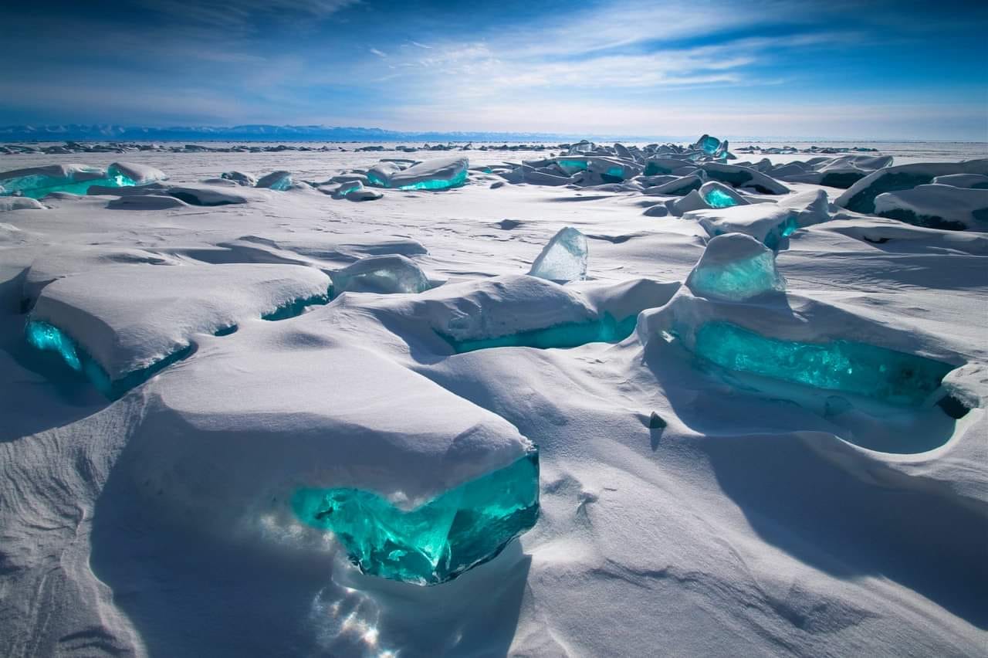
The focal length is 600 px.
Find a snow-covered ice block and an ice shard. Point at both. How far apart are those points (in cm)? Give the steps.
Snow-covered ice block: at (334, 453), depth ~ 141.5 cm
Ice shard: at (824, 364), depth ~ 213.7 cm
Difference across the image ~ 155.7 cm
Depth difference = 213.7 - 141.5 = 72.2 cm
Distance = sqrt(difference across the image**2 + depth difference**2) = sqrt(155.7**2 + 72.2**2) = 171.6 cm
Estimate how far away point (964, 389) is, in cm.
186.6
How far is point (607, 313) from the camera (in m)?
2.676
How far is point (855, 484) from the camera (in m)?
1.620
